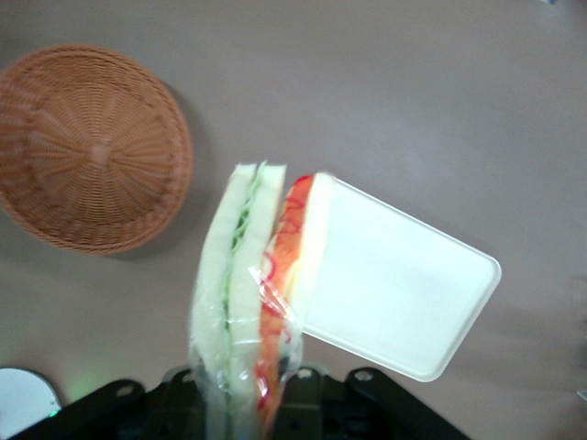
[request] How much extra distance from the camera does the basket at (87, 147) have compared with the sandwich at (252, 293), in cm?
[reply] 43.1
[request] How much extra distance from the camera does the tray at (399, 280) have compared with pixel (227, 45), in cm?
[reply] 8.6
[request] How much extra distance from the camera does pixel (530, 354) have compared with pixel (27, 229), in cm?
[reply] 15.6
